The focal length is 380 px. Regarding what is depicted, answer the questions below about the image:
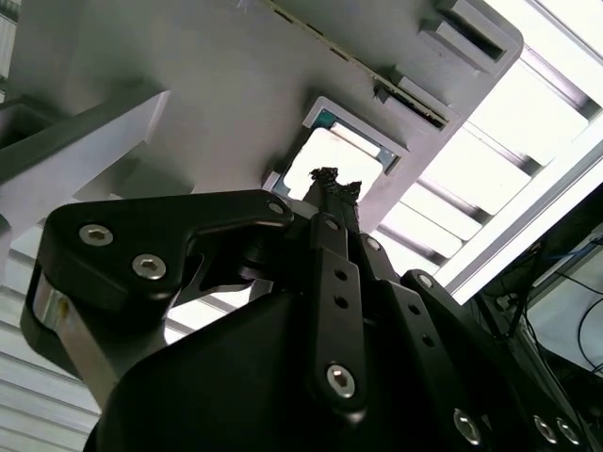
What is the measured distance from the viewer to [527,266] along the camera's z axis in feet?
3.667

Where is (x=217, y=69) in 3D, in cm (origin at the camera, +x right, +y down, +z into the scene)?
(-4.2, -7.9, 19.0)

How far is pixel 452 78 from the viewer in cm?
18.7

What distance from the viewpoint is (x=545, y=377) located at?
1000 millimetres

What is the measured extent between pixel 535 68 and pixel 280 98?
133 millimetres

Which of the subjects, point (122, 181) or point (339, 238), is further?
point (122, 181)

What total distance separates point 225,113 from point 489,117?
144mm

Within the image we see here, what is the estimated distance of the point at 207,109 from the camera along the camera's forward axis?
201 mm

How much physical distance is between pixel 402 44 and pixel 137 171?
0.528 feet

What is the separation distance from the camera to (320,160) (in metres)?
0.199

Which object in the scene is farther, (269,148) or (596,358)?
(596,358)

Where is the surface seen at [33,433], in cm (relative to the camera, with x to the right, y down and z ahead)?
(-27.4, 21.6, 38.1)

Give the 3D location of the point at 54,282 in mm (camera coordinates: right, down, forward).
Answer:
(-48, 12, 73)

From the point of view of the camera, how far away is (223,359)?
66 millimetres

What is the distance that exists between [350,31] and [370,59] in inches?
0.66

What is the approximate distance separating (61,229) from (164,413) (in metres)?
0.042

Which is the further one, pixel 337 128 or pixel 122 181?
pixel 122 181

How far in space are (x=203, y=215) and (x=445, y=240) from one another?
0.194 metres

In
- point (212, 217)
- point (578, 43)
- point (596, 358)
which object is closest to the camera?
point (212, 217)

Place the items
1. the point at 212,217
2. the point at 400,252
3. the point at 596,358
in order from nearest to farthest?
the point at 212,217 → the point at 400,252 → the point at 596,358

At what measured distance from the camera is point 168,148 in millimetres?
213

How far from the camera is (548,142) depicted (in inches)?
8.29

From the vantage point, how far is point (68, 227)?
73 millimetres
